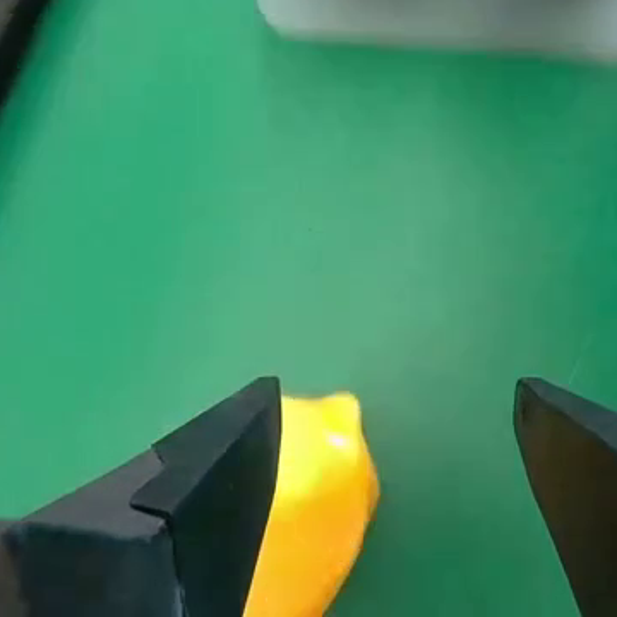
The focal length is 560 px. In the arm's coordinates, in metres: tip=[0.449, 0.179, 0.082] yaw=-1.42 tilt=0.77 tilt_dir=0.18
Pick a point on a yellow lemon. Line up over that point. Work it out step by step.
Yellow lemon: pixel (328, 487)
Where the gripper would land: (392, 470)
Gap right in the image: about -0.018 m
Gap up in the image: about -0.010 m
Image right, in the arm's axes = (cos(yaw), sin(yaw)) = (cos(-1.42), sin(-1.42)) = (0.150, -0.989)
Image up, in the arm's axes = (-sin(yaw), cos(yaw)) = (0.989, 0.150)
Move = gap right * image right + gap up * image up = -0.018 * (0.150, -0.989) + (-0.010) * (0.989, 0.150) = (-0.013, 0.016) m
New position = tip + move = (0.449, 0.179) + (-0.013, 0.016) = (0.436, 0.195) m
Distance to move = sqrt((-0.013)^2 + 0.016^2) = 0.021 m
Lined up to begin with (within 0.02 m)? 0.021 >= 0.02, so no
